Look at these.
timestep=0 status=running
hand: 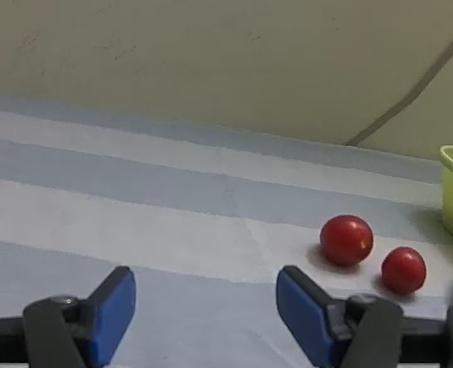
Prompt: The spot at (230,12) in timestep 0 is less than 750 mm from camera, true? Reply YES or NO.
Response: YES

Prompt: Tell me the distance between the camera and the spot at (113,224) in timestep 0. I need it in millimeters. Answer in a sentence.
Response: The camera's distance to the spot at (113,224) in timestep 0 comes out to 249 mm.

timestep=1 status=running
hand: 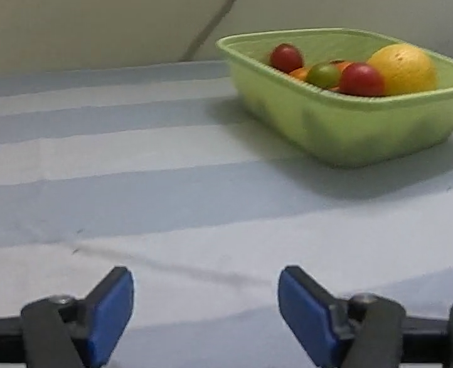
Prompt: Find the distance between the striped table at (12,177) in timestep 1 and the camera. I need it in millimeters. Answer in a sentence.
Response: The picture puts the striped table at (12,177) in timestep 1 at a depth of 278 mm.

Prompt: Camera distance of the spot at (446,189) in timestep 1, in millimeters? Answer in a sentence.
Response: From the look of it, the spot at (446,189) in timestep 1 is 279 mm from the camera.

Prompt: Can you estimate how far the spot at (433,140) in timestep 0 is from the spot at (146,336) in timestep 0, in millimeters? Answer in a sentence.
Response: The estimated distance from the spot at (433,140) in timestep 0 to the spot at (146,336) in timestep 0 is 428 mm.

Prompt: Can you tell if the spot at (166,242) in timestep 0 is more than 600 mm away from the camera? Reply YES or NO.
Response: NO

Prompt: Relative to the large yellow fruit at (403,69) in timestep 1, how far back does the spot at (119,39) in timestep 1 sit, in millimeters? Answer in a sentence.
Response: Behind the large yellow fruit at (403,69) in timestep 1, at a greater camera distance, sits the spot at (119,39) in timestep 1, by 195 mm.

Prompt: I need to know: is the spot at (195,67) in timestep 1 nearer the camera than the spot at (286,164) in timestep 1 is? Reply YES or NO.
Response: NO

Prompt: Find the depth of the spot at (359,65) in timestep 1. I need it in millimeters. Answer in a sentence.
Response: The camera depth at the spot at (359,65) in timestep 1 is 282 mm.

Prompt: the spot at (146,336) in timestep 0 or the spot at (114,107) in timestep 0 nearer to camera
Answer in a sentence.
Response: For the spot at (146,336) in timestep 0 versus the spot at (114,107) in timestep 0, closer to the camera is the spot at (146,336) in timestep 0.

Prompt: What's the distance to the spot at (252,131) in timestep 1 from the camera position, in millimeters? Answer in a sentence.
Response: Along the camera's viewing axis, the spot at (252,131) in timestep 1 is 342 mm out.

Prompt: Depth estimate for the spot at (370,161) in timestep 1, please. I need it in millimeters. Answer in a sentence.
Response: The spot at (370,161) in timestep 1 has a depth from the camera of 297 mm.

